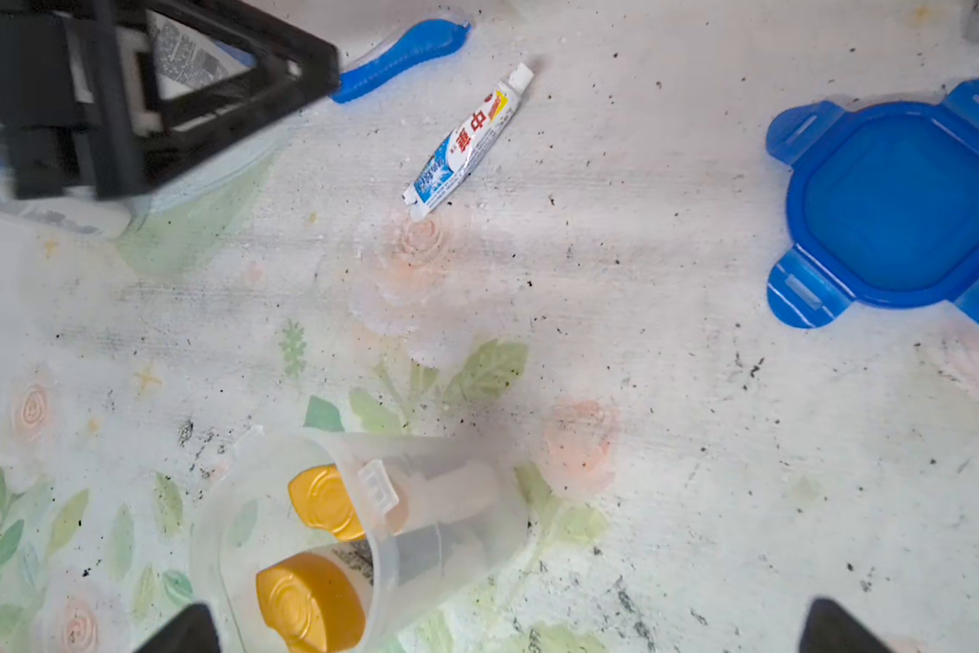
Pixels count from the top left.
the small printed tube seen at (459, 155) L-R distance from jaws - 0.030 m left.
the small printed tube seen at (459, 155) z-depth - 0.348 m.
